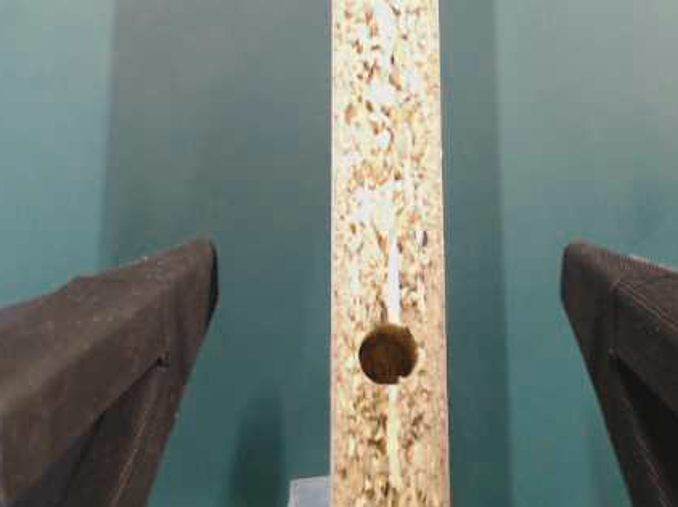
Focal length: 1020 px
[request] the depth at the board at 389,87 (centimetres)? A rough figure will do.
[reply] About 14cm from the camera.
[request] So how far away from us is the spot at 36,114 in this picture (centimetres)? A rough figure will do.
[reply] I'd say 19cm.
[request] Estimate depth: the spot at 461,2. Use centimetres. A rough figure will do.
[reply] About 20cm from the camera.
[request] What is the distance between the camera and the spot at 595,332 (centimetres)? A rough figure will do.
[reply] The camera is 14cm from the spot at 595,332.
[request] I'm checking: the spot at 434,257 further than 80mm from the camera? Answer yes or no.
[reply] Yes.
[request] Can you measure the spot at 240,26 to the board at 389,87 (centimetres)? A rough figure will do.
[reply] About 7cm, straight-line.
